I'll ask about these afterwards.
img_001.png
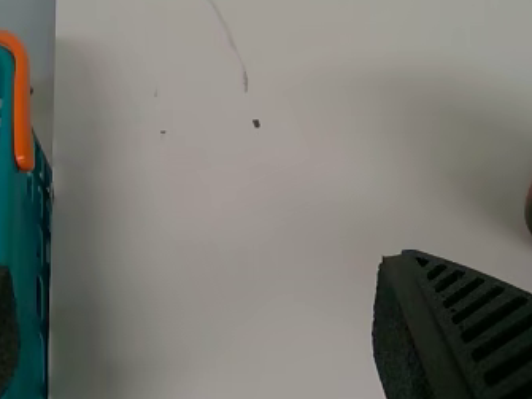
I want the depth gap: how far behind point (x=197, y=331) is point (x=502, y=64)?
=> 76 mm
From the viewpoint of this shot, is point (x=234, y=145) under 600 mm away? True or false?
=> True
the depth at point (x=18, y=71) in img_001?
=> 334 mm
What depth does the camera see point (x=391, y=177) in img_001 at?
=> 358 mm
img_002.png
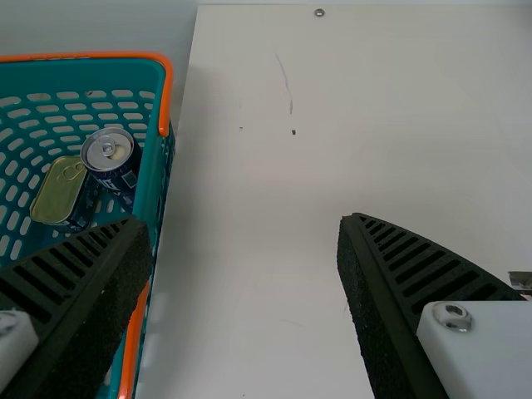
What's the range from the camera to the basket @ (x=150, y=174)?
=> 263 mm
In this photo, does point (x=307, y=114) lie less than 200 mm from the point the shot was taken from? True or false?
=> False
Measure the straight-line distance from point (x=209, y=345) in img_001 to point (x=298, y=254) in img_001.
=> 69 mm
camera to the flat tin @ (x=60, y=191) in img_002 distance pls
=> 432 mm
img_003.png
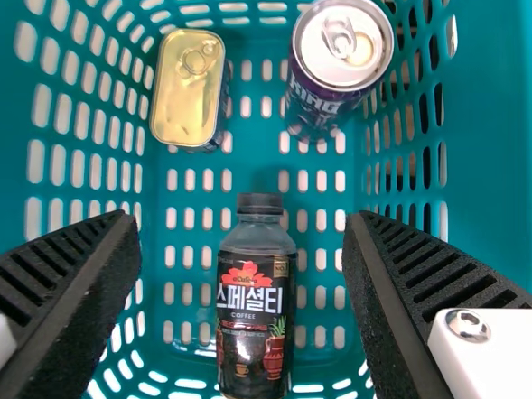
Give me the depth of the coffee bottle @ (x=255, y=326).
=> 270 mm
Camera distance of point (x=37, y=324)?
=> 71 mm
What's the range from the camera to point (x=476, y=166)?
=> 164 mm
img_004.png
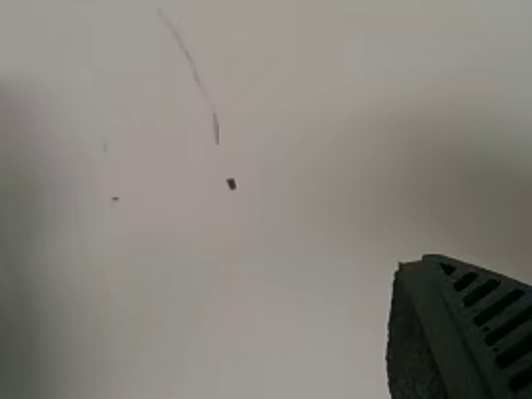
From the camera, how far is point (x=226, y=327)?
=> 341 mm
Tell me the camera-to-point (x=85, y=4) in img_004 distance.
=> 446 mm
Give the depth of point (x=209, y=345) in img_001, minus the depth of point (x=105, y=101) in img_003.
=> 43 mm
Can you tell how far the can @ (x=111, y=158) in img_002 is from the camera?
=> 333 mm
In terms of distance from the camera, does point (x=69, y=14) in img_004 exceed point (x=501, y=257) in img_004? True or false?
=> True
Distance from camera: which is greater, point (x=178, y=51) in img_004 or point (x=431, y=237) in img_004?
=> Point (x=178, y=51) in img_004
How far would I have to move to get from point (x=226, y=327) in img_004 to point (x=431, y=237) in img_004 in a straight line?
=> 104 mm
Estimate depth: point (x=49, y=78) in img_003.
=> 215 mm
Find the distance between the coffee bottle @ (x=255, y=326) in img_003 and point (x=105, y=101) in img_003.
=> 209 mm
